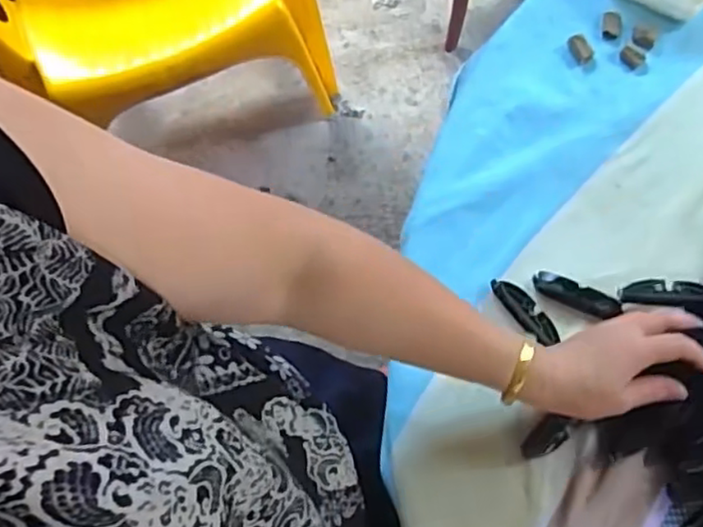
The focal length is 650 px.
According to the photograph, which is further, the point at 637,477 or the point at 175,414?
the point at 637,477

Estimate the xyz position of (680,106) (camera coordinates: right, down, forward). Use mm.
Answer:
(310, -149, 569)

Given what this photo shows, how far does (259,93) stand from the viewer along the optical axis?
1.658m

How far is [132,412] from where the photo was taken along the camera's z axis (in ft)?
0.827

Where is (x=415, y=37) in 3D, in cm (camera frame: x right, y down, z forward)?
(16.6, -57.2, 163.1)

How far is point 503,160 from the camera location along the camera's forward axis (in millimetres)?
576

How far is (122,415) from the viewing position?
248mm

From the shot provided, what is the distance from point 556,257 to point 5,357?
434 millimetres

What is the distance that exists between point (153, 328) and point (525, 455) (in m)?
0.320

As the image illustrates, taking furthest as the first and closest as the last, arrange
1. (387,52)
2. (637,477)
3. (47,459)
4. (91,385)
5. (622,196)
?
1. (387,52)
2. (622,196)
3. (637,477)
4. (91,385)
5. (47,459)

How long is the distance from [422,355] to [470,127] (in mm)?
252

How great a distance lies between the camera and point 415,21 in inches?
64.46

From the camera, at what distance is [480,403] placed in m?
0.524

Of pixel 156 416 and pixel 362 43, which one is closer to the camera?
pixel 156 416

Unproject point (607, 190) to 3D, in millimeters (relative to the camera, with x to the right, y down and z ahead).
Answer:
(232, -66, 560)

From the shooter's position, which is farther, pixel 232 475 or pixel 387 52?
pixel 387 52

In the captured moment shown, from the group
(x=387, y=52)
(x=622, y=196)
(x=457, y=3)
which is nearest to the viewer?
(x=622, y=196)

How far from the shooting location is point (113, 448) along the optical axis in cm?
23.2

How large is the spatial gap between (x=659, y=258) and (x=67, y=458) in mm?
478

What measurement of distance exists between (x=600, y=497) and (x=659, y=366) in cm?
11.4

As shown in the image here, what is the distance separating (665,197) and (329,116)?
110.1 centimetres

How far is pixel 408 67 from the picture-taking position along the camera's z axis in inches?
63.14

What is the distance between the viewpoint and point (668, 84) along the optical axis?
578mm
